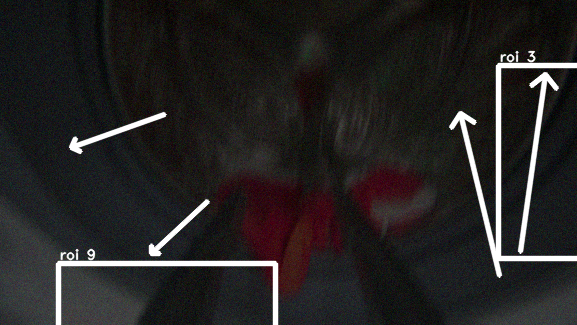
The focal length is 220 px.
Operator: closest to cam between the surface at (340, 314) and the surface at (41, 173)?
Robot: The surface at (41, 173)
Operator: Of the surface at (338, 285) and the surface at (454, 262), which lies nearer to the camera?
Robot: The surface at (454, 262)
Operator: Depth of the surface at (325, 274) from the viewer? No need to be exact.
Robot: 9 inches
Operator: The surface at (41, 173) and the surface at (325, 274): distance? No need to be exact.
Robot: 9 inches
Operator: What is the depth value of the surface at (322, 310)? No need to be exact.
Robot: 8 inches
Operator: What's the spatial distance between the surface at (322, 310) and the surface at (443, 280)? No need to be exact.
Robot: 4 inches
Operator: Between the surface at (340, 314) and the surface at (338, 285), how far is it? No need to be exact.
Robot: 1 inch
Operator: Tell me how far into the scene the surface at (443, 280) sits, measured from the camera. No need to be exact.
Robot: 6 inches
